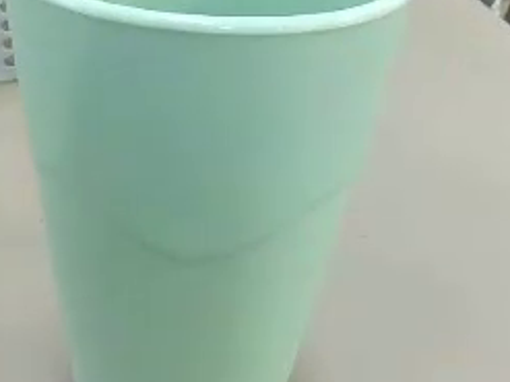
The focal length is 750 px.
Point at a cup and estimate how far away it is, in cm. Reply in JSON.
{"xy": [203, 176], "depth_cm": 14.1}
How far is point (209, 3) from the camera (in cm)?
19.4
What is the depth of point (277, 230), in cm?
15.6
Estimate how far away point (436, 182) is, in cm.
36.1
